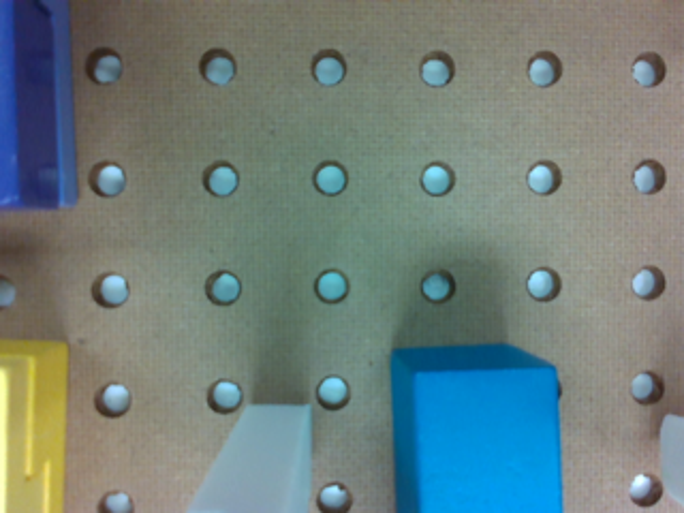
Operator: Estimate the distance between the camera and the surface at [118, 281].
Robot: Around 153 mm.
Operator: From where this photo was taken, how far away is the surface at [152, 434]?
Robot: It's about 153 mm away.
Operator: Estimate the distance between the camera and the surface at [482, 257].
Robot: I'd estimate 156 mm.
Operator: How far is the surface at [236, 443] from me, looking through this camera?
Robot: The surface at [236, 443] sits about 127 mm away.
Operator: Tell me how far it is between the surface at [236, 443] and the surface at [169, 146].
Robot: Around 68 mm, point to point.
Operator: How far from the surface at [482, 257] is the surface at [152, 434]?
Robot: Just about 87 mm.
